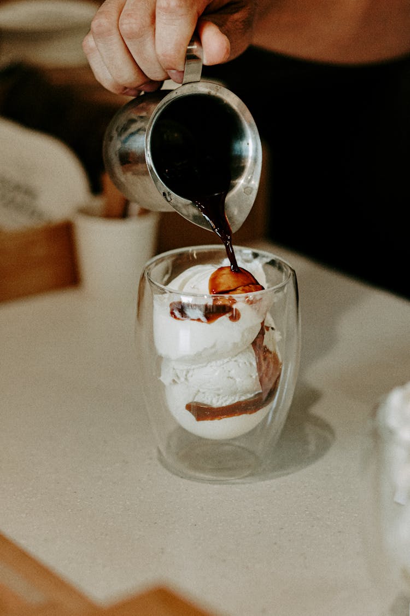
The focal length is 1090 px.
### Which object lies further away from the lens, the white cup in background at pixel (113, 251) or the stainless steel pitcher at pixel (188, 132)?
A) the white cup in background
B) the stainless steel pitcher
A

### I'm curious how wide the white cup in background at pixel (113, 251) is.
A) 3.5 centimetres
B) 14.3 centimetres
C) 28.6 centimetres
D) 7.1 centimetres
D

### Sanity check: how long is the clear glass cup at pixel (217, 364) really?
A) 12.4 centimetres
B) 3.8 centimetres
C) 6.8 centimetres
A

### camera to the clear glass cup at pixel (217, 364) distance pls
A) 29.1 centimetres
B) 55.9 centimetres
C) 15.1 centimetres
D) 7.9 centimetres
B

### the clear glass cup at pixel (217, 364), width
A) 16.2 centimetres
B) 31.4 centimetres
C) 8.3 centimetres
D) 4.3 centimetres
C

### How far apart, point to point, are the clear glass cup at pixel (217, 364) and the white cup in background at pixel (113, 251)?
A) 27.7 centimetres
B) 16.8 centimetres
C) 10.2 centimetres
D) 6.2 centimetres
A

